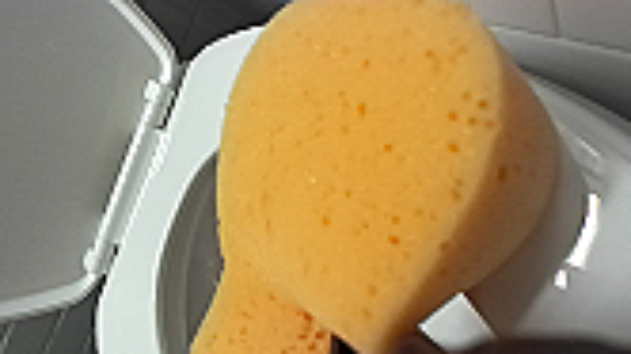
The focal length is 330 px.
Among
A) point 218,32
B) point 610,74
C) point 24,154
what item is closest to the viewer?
point 610,74

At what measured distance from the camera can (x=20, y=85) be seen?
0.273 m

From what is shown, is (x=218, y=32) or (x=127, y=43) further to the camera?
(x=218, y=32)

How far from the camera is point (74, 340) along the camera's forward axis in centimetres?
73.5

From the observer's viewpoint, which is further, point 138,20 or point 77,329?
point 77,329

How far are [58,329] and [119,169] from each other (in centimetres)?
60.7

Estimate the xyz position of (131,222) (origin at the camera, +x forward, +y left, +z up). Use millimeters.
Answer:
(328, 186, -46)

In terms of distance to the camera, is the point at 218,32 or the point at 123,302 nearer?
the point at 123,302

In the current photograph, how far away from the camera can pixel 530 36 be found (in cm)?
16.7

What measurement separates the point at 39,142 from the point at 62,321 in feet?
1.980

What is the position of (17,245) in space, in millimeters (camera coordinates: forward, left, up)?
(306, 285, -65)

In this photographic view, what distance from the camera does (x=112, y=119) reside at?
0.318 metres

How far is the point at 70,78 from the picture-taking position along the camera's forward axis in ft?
0.950

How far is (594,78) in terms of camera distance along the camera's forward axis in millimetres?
163

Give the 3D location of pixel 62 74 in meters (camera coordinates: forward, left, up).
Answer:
(0.286, 0.222, 0.090)

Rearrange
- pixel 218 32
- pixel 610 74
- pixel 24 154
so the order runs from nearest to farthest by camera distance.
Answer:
pixel 610 74 < pixel 24 154 < pixel 218 32

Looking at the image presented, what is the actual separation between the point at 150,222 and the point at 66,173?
0.092m

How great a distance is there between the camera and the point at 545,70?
6.95 inches

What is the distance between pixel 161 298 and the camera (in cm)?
30.3

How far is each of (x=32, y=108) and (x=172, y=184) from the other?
135mm

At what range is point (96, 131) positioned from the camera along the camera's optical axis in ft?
1.029

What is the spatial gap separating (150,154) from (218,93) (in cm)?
10.1

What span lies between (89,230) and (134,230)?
2.20 inches
